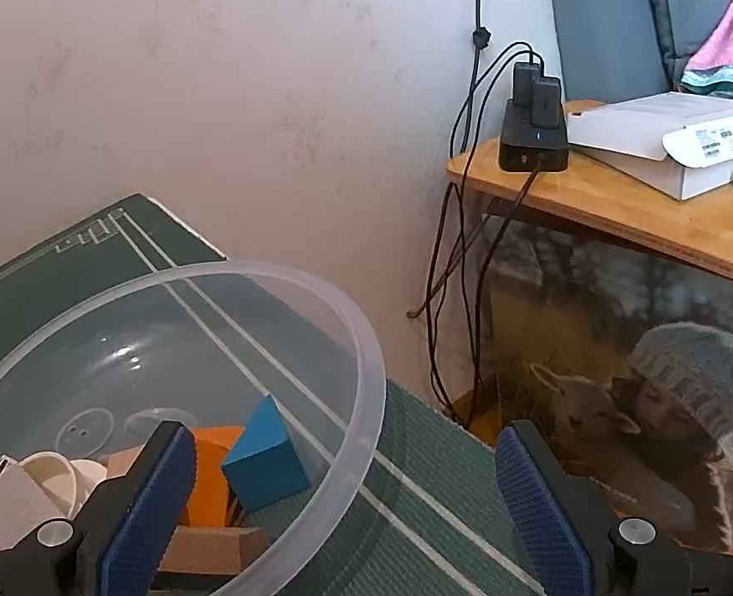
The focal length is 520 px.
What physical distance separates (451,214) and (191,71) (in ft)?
1.472

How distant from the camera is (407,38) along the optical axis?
669 mm

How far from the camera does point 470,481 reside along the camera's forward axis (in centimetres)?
18.0

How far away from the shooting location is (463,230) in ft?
2.581

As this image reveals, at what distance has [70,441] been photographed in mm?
227

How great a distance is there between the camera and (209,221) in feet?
2.007

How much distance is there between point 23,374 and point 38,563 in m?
0.231

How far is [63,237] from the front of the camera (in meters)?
0.486

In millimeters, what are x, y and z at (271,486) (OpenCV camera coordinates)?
(-35, 70, 182)

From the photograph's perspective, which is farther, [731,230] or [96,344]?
[731,230]

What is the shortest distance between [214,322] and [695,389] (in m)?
0.597

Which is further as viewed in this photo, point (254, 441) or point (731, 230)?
point (731, 230)

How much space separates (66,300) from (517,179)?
51.5 cm

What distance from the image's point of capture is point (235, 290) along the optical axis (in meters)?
0.280

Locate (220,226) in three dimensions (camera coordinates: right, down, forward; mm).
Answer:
(-182, -89, 622)

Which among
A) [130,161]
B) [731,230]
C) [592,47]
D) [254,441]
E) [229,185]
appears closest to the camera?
[254,441]

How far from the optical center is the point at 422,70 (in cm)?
70.2

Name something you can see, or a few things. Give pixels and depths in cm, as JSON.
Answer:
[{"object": "wooden side table", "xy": [683, 237], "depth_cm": 45.3}, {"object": "blue wedge", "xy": [265, 457], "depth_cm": 17.3}, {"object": "bowl", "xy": [347, 338], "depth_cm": 21.8}]
